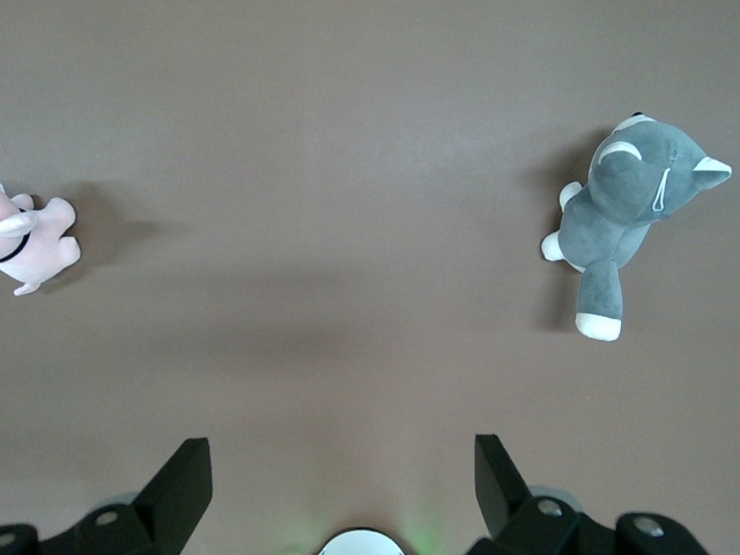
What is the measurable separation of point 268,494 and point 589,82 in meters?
0.768

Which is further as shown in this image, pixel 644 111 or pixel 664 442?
pixel 664 442

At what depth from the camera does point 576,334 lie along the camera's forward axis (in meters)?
0.658

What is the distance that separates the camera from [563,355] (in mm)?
664

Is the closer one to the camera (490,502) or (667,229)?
(490,502)

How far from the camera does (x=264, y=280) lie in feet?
2.121

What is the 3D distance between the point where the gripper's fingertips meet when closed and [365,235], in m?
0.486

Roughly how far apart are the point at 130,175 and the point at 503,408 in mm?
642

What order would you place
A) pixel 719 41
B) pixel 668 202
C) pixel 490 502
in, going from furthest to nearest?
pixel 719 41, pixel 668 202, pixel 490 502

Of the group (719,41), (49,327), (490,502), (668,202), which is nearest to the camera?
(490,502)

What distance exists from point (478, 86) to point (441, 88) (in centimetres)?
5.0

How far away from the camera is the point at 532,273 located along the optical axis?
0.642m

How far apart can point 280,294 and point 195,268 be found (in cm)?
12.7

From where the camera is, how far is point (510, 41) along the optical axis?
1.925 ft

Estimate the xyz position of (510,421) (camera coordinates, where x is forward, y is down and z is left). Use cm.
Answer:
(68.5, 21.8, -21.1)

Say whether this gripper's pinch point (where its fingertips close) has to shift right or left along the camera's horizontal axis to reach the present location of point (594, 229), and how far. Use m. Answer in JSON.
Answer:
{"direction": "right", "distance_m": 0.282}

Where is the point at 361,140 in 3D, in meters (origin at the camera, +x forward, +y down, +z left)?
(0.611, -0.190, 0.016)

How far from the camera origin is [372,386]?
0.675 m

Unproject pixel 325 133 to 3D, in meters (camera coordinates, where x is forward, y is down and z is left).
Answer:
(0.609, -0.199, 0.065)

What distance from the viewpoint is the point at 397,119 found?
1.987 feet

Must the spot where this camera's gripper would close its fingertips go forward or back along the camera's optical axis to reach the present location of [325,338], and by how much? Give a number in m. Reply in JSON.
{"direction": "forward", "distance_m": 0.498}

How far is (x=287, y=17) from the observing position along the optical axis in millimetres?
584

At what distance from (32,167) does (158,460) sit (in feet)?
1.547

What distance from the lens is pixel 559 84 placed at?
0.596 meters

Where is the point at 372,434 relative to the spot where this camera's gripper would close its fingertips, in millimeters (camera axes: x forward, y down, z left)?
(526, 179, -11)

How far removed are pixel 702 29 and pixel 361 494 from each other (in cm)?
81.6

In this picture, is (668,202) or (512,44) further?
(512,44)
